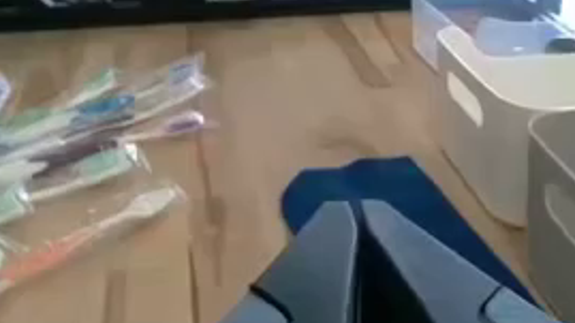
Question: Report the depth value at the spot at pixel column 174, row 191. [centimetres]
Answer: 44.3 centimetres

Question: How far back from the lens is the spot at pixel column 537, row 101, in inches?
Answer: 19.7 inches

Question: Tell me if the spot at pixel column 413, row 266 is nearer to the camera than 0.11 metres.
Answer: yes

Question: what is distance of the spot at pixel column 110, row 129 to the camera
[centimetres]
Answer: 51.8 centimetres

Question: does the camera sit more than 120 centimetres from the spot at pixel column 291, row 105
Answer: no

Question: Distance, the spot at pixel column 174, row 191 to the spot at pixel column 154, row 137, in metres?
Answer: 0.077 metres

